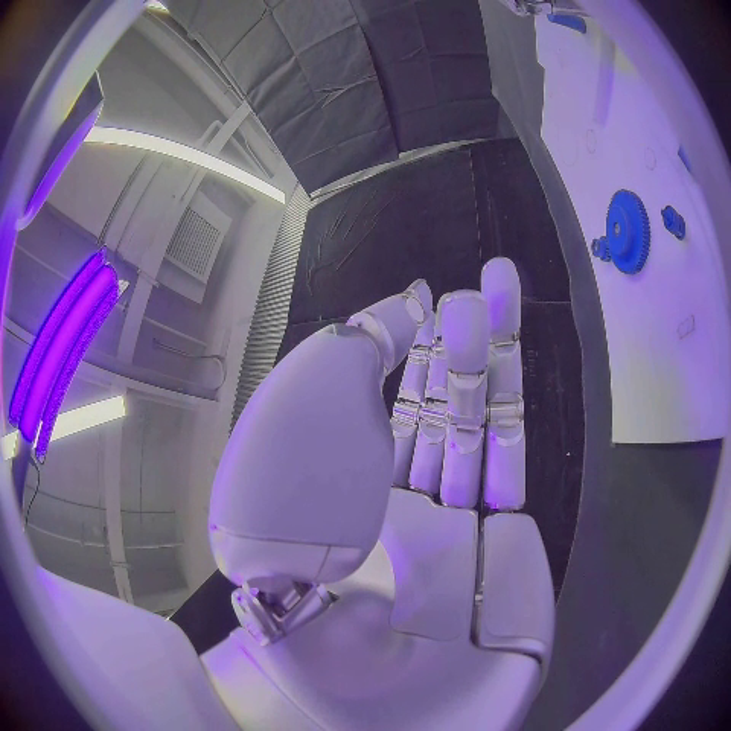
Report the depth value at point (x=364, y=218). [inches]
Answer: About 40.5 inches
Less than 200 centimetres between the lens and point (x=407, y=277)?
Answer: Yes
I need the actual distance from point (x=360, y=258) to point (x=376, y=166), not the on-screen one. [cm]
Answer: About 60.8 centimetres
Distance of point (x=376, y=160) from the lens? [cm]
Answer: About 102.4 centimetres
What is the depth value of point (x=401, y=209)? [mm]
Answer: About 930 millimetres
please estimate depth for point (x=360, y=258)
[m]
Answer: About 0.978 metres
